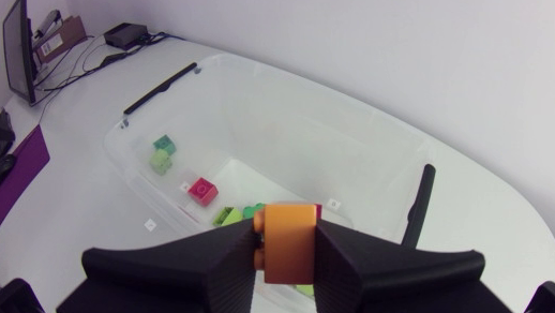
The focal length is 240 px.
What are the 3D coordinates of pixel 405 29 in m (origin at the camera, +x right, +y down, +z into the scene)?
(0.235, -0.238, 0.364)

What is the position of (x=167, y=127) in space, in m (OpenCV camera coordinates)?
(-0.131, -0.035, 0.269)

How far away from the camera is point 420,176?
17.5cm

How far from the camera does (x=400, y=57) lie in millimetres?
407

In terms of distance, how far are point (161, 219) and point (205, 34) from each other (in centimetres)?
58.6

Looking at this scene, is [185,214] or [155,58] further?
[155,58]

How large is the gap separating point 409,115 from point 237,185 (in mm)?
392

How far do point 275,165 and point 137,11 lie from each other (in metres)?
0.973

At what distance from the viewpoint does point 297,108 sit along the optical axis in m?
0.270

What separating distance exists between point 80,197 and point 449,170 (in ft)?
2.352

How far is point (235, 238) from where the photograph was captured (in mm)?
67

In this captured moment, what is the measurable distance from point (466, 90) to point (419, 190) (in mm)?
357

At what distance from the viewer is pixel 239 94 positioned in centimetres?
30.7

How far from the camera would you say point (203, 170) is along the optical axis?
14.14 inches

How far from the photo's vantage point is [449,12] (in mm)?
287

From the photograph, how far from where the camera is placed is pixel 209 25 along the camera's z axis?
63.6 centimetres

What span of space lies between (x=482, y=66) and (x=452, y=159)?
0.203 m

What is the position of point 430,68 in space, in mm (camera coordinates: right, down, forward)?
(293, -172, 381)

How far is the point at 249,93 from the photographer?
0.297m

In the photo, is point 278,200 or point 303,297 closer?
point 303,297

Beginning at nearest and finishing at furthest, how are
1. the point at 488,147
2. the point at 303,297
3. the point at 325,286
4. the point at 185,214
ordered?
1. the point at 325,286
2. the point at 303,297
3. the point at 185,214
4. the point at 488,147

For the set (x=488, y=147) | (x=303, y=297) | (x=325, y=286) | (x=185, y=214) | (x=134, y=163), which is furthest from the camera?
(x=488, y=147)

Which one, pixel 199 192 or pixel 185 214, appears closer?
pixel 185 214
